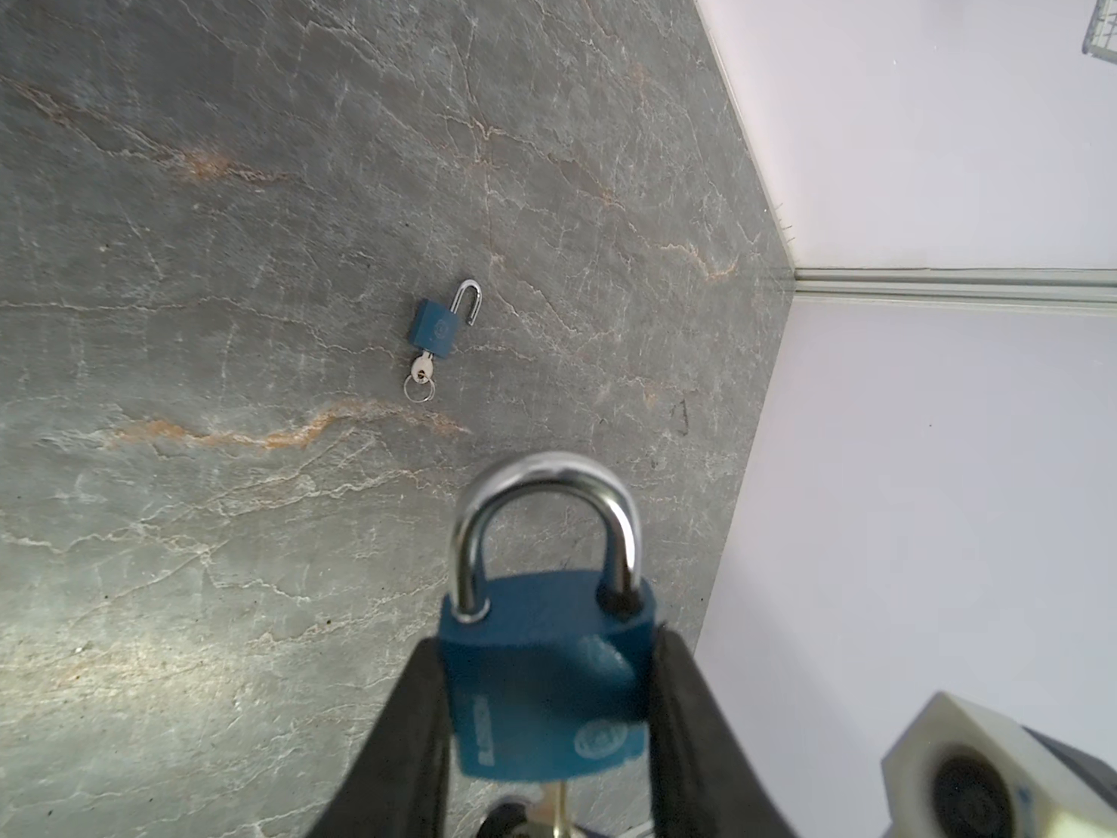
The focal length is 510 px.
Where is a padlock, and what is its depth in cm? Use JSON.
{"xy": [545, 641], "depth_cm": 7.8}
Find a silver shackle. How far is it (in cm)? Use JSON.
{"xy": [550, 471], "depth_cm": 7.7}
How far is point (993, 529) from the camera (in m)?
0.58
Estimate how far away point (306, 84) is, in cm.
22.5
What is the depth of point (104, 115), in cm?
17.8
